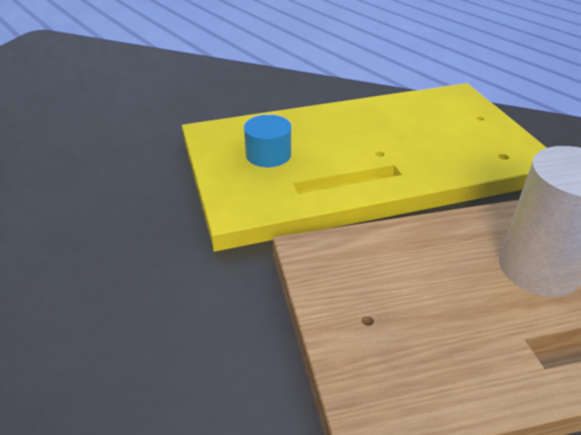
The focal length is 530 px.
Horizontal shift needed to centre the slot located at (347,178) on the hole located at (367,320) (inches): 3
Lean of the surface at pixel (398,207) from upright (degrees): 0
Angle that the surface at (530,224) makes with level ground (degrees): 90
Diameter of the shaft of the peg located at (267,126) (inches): 1
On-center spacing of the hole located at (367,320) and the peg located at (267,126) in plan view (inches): 4
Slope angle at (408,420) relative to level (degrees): 0
